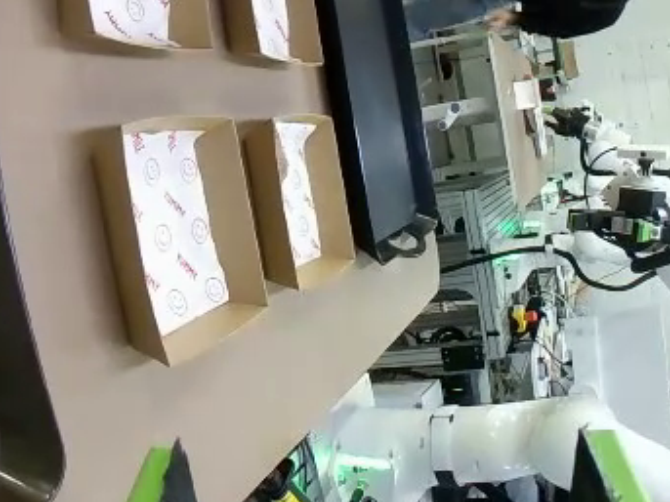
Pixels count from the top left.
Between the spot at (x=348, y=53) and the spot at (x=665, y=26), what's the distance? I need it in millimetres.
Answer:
3952
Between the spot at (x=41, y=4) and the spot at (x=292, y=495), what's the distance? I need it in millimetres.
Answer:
627
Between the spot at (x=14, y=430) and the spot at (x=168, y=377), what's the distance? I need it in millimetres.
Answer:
143
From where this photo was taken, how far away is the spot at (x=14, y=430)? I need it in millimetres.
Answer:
314
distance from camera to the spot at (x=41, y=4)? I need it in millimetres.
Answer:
369
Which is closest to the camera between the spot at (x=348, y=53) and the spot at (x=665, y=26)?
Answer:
spot at (x=348, y=53)
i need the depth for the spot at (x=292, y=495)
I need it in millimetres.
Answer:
810
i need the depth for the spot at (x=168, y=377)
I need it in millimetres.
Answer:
449
